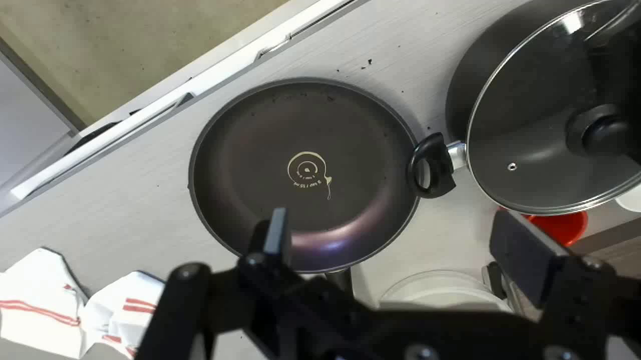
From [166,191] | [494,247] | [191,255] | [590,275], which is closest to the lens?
[590,275]

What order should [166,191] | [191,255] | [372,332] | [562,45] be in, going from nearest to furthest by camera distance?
[372,332], [562,45], [166,191], [191,255]

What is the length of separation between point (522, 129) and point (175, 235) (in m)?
0.513

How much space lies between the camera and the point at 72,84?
4.279ft

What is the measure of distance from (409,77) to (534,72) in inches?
5.92

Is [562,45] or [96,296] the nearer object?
[562,45]

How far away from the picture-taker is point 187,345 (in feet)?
0.267

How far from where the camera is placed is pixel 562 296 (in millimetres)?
93

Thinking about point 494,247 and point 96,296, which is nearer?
point 494,247

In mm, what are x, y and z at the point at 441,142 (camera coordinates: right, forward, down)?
(135, 412, -43)

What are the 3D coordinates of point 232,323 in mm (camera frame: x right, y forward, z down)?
(-27, 113, 44)

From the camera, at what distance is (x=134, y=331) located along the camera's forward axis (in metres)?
0.667

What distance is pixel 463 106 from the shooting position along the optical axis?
40.7 cm

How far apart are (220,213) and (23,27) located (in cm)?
118.7

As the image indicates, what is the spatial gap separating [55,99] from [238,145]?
119.2cm

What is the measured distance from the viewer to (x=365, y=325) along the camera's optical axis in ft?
0.270

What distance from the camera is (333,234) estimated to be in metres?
0.593

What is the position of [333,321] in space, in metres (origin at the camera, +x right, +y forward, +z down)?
(0.003, 0.083, 0.032)

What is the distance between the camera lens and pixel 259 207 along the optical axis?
571mm

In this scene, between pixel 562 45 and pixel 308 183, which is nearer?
pixel 562 45

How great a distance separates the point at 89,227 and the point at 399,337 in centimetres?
63.4

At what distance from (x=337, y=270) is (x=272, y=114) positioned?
262mm

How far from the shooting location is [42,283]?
634 millimetres
